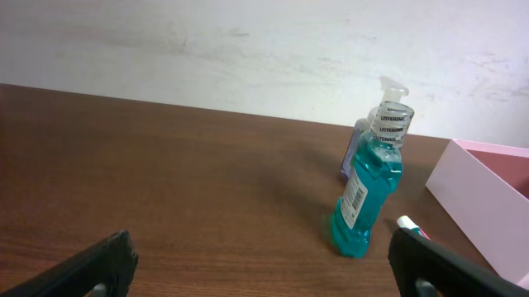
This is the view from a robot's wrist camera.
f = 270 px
The gap between the jaw tips and the blue mouthwash bottle is about 20.6 cm.
The TCP must translate sideways to align with the container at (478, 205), by 28.6 cm to the right.
Looking down the gripper's axis, the fingertips are behind the container by 21.5 cm.
